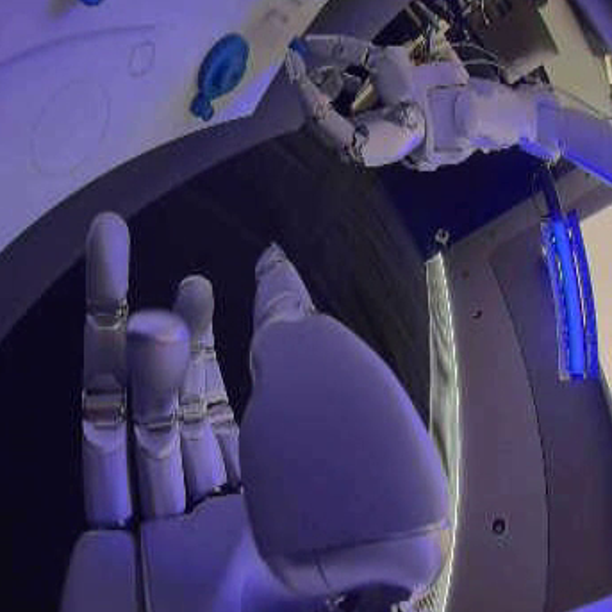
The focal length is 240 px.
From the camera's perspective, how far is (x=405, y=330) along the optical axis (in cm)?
183.0

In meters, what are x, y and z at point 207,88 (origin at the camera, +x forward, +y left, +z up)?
(0.189, 0.085, 0.174)

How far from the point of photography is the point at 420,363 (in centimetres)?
191.5

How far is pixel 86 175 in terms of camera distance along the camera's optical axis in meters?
0.13

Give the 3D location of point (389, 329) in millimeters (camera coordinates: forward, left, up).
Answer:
(1611, -576, -115)

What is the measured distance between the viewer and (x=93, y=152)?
0.13 meters

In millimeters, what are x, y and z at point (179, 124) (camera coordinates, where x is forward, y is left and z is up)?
(208, 125, 161)

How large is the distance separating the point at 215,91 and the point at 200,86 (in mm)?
15

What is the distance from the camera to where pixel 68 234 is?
0.16 metres

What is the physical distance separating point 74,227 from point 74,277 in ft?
0.17

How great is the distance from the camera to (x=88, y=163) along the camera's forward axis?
127 millimetres

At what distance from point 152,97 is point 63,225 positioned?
12.8cm

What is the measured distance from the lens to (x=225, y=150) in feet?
1.29

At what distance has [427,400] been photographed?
6.122 ft

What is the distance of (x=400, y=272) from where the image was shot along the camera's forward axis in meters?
2.08

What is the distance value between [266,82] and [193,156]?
0.14 metres
